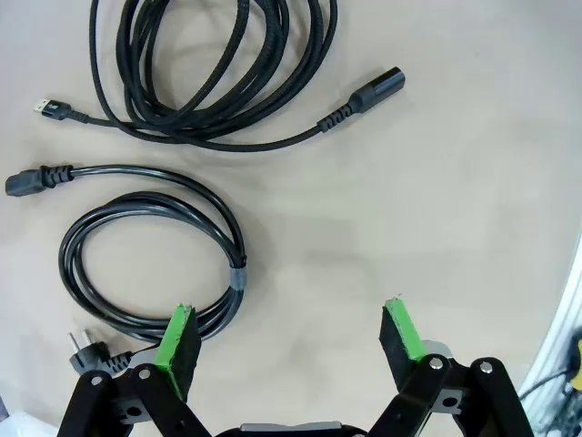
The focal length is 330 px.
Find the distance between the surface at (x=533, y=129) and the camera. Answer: 17.5 centimeters
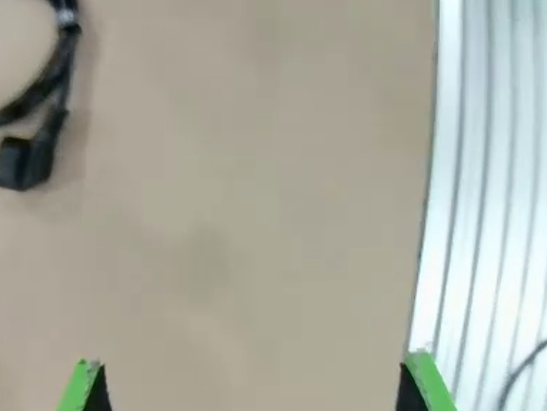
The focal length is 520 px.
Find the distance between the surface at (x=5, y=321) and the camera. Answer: 34.2 centimeters
